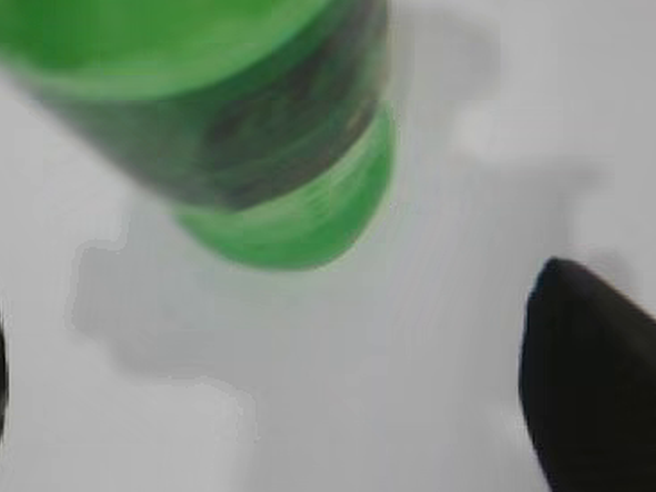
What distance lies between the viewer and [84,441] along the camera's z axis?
0.766ft

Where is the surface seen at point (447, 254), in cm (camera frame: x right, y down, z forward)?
(3.1, 0.2, 23.4)

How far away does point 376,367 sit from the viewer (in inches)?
9.09

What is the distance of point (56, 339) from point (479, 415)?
0.113 m

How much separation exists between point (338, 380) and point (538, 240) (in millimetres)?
63

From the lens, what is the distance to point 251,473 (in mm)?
229

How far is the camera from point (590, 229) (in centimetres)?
23.2

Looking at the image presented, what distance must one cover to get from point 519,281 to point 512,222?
1.5 centimetres

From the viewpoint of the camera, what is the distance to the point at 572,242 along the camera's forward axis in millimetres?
232

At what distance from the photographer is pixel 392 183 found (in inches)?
9.40

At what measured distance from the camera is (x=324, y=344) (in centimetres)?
23.3

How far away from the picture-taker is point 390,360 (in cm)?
23.1

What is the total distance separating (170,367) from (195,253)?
3.1 centimetres

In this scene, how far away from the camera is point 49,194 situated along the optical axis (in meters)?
0.246

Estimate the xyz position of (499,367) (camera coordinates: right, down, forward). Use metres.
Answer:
(0.043, 0.030, 0.229)

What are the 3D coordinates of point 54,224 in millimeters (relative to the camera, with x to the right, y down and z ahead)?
(-77, -6, 244)

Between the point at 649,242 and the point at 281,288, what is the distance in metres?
0.095
